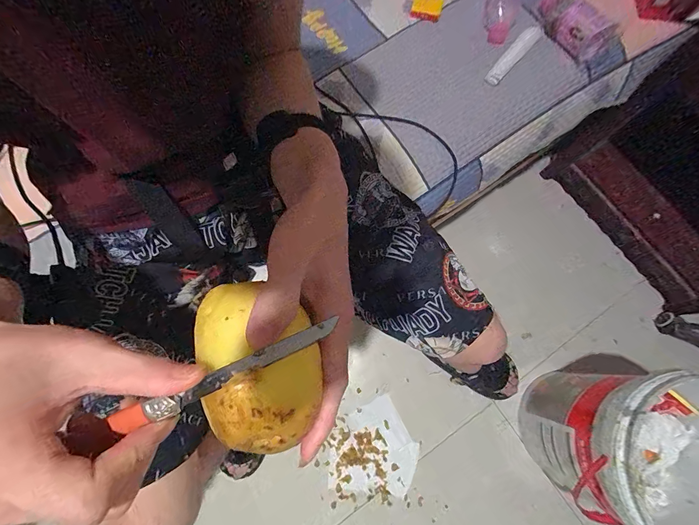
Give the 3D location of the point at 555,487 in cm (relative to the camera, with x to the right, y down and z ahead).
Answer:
(51.8, 56.5, 82.4)

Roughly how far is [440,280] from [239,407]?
0.310 m

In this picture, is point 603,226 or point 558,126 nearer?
point 558,126

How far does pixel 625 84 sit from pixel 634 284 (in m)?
0.577

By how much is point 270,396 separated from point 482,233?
139.3 centimetres

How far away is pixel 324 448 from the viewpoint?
86.2 cm

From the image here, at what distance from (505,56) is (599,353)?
2.735 feet

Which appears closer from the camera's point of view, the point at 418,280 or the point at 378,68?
the point at 418,280

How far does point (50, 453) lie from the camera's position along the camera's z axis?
0.133 meters

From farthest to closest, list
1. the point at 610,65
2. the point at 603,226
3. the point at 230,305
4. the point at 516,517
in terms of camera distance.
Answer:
1. the point at 603,226
2. the point at 516,517
3. the point at 610,65
4. the point at 230,305

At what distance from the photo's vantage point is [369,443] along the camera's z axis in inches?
33.75

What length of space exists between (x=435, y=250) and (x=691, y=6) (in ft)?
2.914

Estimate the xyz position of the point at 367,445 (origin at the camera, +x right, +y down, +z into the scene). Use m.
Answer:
(0.046, 0.477, 0.856)

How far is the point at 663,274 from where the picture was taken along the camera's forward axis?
3.032 feet

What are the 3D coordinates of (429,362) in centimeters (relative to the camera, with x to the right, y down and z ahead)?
(22.0, 27.4, 90.1)

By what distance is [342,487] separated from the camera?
0.836 meters

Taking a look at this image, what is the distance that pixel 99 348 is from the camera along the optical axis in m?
0.167

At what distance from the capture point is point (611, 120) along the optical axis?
81.8cm

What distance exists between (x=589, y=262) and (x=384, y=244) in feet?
3.217

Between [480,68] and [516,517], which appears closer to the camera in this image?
[480,68]

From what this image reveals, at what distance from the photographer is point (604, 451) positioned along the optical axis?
1.852ft

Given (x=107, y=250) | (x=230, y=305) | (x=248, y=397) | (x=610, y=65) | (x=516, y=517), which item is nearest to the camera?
(x=248, y=397)

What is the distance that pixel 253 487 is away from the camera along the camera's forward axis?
836mm
